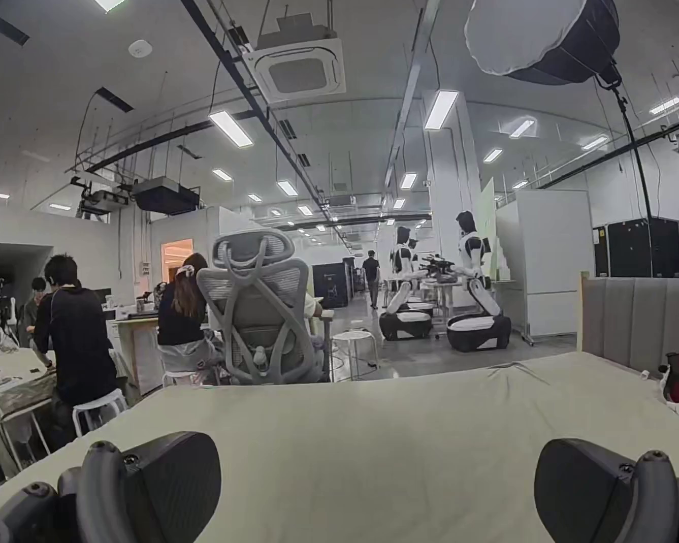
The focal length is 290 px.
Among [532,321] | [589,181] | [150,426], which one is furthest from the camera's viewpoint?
[589,181]

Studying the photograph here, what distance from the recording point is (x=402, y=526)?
338 millimetres

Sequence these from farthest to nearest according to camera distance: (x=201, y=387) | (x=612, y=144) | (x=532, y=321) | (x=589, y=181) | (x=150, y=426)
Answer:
1. (x=589, y=181)
2. (x=612, y=144)
3. (x=532, y=321)
4. (x=201, y=387)
5. (x=150, y=426)

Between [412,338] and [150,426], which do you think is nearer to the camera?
[150,426]

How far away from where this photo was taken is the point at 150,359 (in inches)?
89.11

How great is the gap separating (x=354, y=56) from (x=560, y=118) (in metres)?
5.633

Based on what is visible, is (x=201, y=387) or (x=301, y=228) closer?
(x=201, y=387)

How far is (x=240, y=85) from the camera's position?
3.261 metres

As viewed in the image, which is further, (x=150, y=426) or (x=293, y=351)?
(x=293, y=351)

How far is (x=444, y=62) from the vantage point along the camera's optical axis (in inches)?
168.09

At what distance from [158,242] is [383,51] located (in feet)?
21.846

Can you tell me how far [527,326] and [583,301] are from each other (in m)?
2.106

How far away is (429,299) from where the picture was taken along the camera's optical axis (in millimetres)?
4214

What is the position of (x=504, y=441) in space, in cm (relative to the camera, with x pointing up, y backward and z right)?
(-39.7, -52.3, 38.2)

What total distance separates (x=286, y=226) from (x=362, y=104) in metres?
3.683

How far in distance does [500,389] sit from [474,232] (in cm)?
245.4

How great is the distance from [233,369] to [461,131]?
643.8cm

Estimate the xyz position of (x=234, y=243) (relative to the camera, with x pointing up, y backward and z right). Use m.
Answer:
(0.122, -1.173, -0.442)

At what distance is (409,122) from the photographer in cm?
630.9

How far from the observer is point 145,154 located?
20.089ft

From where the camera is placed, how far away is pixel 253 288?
1.210 metres

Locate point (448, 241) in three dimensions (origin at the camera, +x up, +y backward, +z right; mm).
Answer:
(655, -5699, 2233)

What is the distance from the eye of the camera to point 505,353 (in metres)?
2.491
